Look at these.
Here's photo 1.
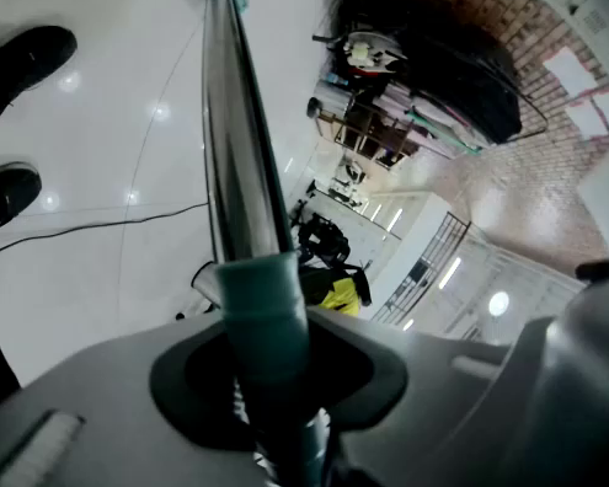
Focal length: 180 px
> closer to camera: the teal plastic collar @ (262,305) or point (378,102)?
the teal plastic collar @ (262,305)
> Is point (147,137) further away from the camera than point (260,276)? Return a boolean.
true
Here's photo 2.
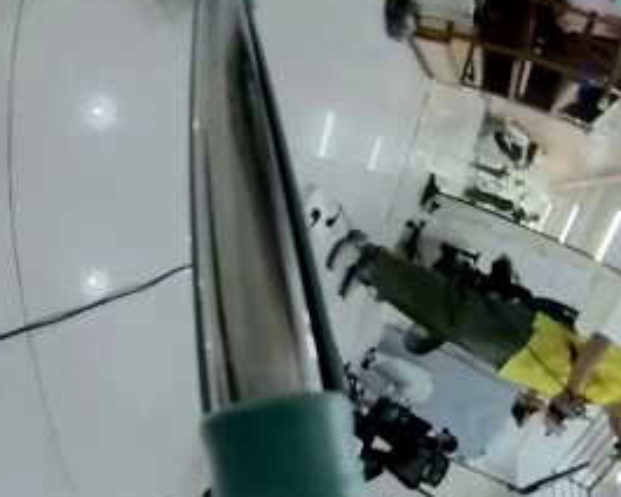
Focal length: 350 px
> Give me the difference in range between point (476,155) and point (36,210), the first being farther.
approximately 472.2 cm
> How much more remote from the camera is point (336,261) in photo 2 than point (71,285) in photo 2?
approximately 108.1 cm
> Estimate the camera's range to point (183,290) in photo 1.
approximately 104.4 cm
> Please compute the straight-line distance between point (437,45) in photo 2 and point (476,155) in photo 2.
approximately 434.2 cm
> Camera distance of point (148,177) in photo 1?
approximately 41.6 cm
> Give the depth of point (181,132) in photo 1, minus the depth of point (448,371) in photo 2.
-290.5 cm
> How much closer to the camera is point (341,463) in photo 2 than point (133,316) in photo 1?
59.8 cm
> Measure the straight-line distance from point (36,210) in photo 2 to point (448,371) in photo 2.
approximately 366.6 cm
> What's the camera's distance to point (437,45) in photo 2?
approximately 130.8 cm
